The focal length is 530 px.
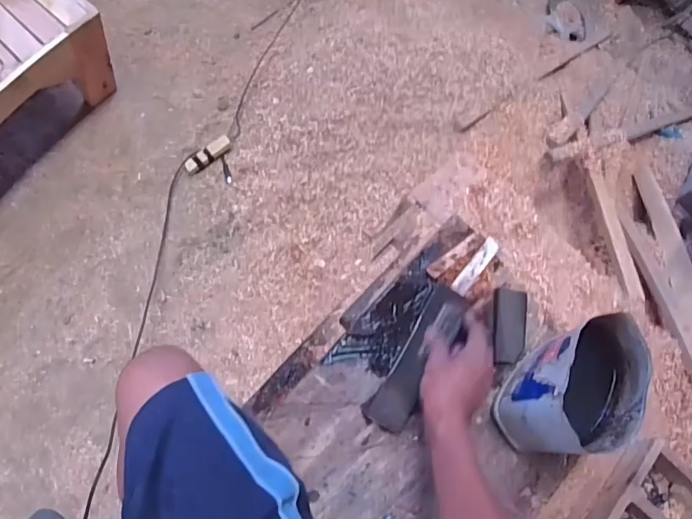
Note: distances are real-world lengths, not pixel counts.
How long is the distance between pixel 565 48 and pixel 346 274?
108.1 cm

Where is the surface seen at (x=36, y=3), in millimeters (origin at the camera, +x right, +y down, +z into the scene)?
(-816, -692, 1117)

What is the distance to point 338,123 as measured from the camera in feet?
4.53

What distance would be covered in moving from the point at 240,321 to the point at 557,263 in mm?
848

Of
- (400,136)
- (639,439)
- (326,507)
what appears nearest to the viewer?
(326,507)

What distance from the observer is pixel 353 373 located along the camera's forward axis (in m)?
0.66

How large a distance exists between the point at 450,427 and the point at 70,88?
156.5cm

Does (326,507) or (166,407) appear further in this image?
(326,507)

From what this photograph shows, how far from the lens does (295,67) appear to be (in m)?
1.52

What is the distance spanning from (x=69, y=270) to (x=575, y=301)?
1.27 m

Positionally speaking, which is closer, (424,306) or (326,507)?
(326,507)

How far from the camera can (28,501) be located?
1.12m

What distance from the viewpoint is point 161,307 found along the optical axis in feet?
4.46

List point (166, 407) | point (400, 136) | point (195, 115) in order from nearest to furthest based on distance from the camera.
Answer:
point (166, 407) < point (400, 136) < point (195, 115)

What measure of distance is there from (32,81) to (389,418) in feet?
3.98

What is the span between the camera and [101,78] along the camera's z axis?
56.49 inches

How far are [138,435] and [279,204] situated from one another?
987 mm

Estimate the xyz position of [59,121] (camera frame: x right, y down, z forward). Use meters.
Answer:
(-0.905, -0.451, 1.472)

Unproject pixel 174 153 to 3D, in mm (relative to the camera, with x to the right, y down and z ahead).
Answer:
(-507, -318, 1504)

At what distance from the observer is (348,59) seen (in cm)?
144.8

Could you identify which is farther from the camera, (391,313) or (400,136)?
(400,136)

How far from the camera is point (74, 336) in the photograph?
1.30 metres

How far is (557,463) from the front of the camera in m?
0.67
